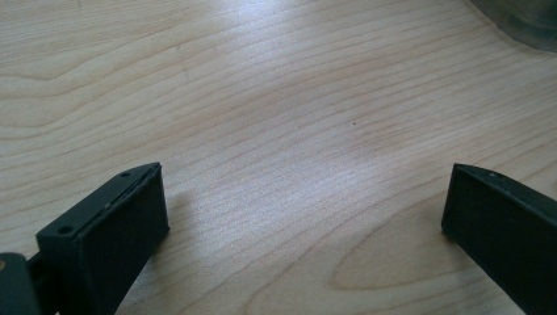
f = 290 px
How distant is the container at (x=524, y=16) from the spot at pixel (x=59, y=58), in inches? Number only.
8.5

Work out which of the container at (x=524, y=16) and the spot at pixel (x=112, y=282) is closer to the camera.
spot at pixel (x=112, y=282)

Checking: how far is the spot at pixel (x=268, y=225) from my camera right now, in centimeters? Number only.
9.7

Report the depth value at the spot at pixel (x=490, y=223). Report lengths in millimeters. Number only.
70

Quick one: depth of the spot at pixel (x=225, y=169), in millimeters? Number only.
105

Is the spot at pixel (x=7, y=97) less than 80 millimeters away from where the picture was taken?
no

